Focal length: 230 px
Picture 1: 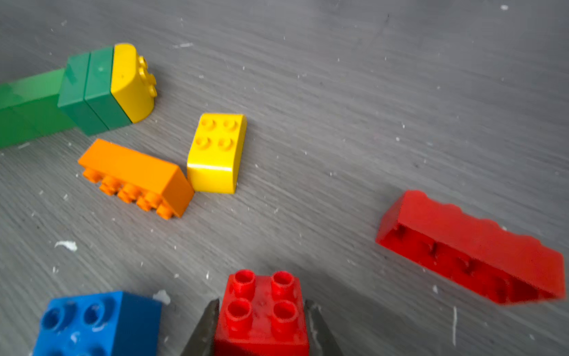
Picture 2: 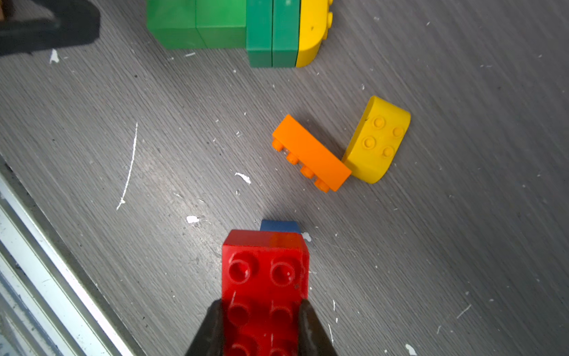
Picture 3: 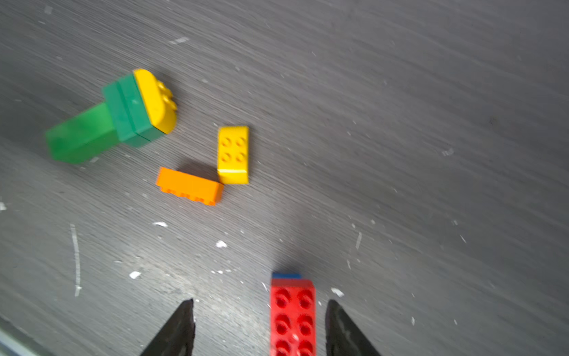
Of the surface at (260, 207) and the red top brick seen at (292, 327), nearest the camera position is the red top brick seen at (292, 327).
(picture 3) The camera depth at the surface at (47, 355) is 23 centimetres.
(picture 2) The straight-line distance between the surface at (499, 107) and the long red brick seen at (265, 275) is 24 centimetres.
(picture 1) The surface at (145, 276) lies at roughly 13 centimetres from the camera.
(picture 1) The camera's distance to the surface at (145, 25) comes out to 28 centimetres.
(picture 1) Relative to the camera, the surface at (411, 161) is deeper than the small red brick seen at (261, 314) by 10 centimetres.
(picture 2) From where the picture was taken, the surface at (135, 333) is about 21 centimetres away.
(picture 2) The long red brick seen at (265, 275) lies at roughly 8 centimetres from the camera.
